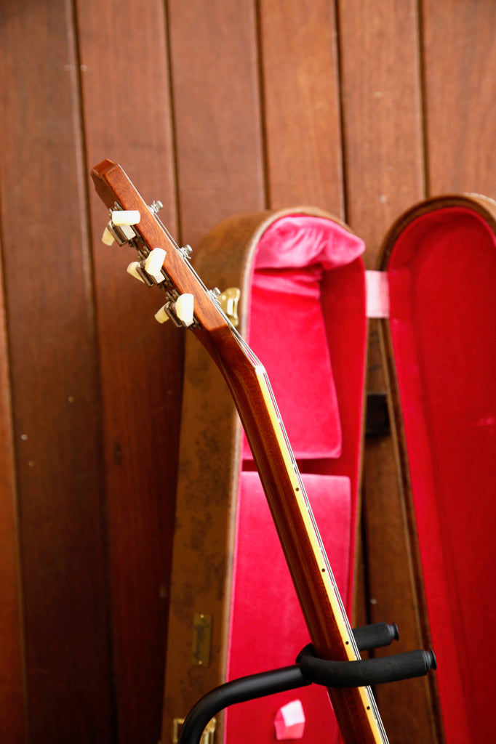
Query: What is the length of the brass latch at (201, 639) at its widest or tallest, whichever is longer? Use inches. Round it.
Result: 2
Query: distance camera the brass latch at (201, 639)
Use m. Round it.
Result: 0.84
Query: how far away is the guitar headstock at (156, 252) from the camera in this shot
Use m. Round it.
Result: 0.65
